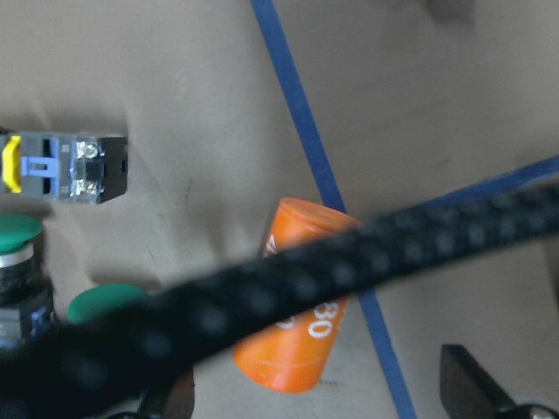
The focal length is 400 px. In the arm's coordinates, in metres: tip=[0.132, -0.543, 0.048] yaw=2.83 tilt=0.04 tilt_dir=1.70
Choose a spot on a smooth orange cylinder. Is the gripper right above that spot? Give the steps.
Smooth orange cylinder: at (284, 357)
Going straight down, the gripper lands at: (308, 328)
Offset right in the picture ≈ -0.012 m
Offset up in the picture ≈ -0.015 m
Picture right, in the arm's axes = (cos(yaw), sin(yaw)) = (cos(2.83), sin(2.83)) = (-0.952, 0.307)
Picture up, in the arm's axes = (-sin(yaw), cos(yaw)) = (-0.307, -0.952)
Move = offset right * picture right + offset up * picture up = -0.012 * (-0.952, 0.307) + (-0.015) * (-0.307, -0.952) = (0.016, 0.011) m
New position = tip + move = (0.132, -0.543) + (0.016, 0.011) = (0.148, -0.532) m
Length of the move = sqrt(0.016^2 + 0.011^2) = 0.019 m
Lined up (within 0.02 m)? 0.019 < 0.02, so yes
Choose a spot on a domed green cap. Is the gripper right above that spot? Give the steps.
Domed green cap: at (18, 229)
Going straight down, the gripper lands at: (308, 328)
Offset right in the picture ≈ -0.138 m
Offset up in the picture ≈ 0.046 m
Picture right, in the arm's axes = (cos(yaw), sin(yaw)) = (cos(2.83), sin(2.83)) = (-0.952, 0.307)
Picture up, in the arm's axes = (-sin(yaw), cos(yaw)) = (-0.307, -0.952)
Move = offset right * picture right + offset up * picture up = -0.138 * (-0.952, 0.307) + 0.046 * (-0.307, -0.952) = (0.117, -0.086) m
New position = tip + move = (0.132, -0.543) + (0.117, -0.086) = (0.249, -0.629) m
Length of the move = sqrt(0.117^2 + (-0.086)^2) = 0.145 m
Lined up (within 0.02 m)? 0.145 >= 0.02, so no
